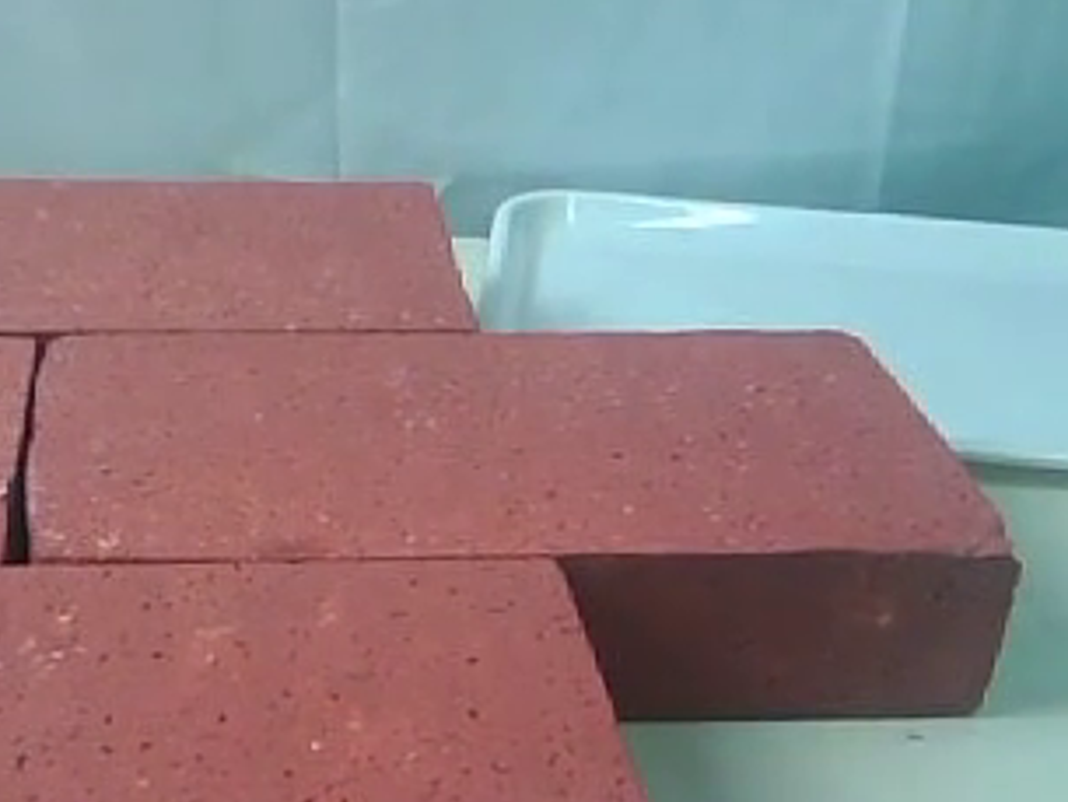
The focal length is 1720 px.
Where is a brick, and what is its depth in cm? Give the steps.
Position in the image: (775, 544)
Edges: (33, 527), (1003, 527)
Span in pixels = 1003 - 33 = 970 px
Real span ≈ 23.1 cm
Depth = focal length · real span / span in pixels = 1720 · 23.1 / 970 = 41.0 cm
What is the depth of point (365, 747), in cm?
33.9
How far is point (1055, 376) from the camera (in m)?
0.591
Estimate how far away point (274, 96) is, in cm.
67.5
